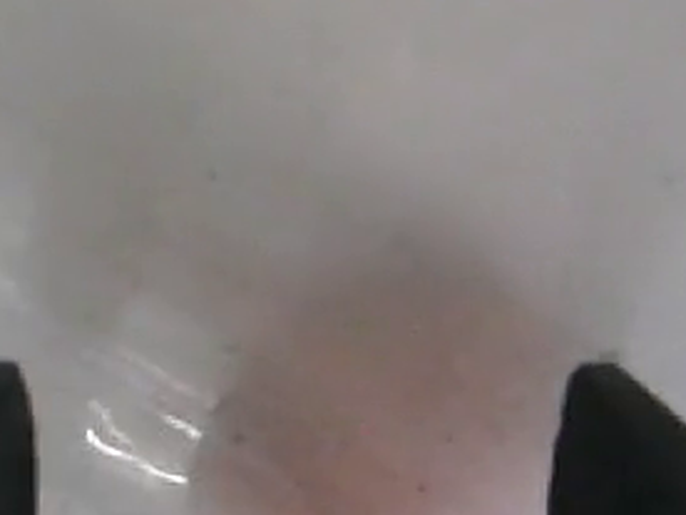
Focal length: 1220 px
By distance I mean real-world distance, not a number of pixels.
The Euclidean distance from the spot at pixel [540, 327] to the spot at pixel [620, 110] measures 1.0 inches.
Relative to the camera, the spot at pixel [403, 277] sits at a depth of 4.8 inches.
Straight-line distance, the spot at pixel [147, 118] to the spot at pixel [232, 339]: 1.1 inches.
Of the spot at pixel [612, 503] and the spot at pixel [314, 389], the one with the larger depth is the spot at pixel [314, 389].
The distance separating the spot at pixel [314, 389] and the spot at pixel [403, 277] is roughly 0.7 inches.
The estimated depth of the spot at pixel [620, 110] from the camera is 4.1 inches.
